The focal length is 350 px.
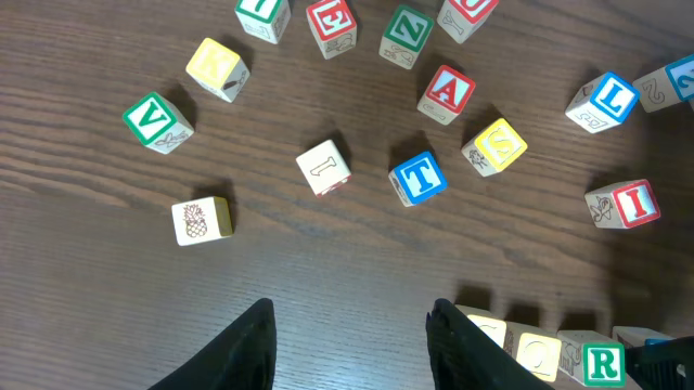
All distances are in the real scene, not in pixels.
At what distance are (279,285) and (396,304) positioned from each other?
0.093 m

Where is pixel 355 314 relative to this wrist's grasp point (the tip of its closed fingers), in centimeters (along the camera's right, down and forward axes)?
(0.5, 6.0, 18.0)

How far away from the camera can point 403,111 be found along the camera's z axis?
288 mm

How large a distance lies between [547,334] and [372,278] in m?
0.133

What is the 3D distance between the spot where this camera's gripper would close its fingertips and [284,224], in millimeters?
191

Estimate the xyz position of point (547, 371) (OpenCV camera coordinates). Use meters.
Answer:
(0.139, 0.124, 0.245)

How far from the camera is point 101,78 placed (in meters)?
0.285

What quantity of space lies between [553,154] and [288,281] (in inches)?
9.37

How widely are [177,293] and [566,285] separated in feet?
1.012

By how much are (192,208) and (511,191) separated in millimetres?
245

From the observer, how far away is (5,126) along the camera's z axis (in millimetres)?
280

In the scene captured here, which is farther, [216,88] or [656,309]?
[656,309]

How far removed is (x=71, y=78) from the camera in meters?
0.285

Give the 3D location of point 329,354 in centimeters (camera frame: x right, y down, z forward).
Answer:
(-1.6, 12.4, 27.2)

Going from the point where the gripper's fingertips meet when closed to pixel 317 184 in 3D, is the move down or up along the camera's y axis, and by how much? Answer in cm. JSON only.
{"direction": "up", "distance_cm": 4.1}

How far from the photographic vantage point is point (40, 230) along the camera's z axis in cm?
27.4

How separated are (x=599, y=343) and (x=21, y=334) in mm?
430

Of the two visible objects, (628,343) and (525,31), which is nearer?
(628,343)

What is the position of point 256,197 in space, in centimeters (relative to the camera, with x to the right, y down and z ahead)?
(-7.4, 0.2, 28.0)

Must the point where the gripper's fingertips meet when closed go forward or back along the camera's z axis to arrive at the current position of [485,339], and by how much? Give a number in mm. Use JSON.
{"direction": "back", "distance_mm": 25}

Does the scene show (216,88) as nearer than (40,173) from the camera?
Yes

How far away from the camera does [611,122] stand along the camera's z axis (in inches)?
10.41

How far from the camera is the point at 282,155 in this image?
28.3 cm

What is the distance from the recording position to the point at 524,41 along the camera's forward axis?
0.970ft

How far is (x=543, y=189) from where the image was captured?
286mm
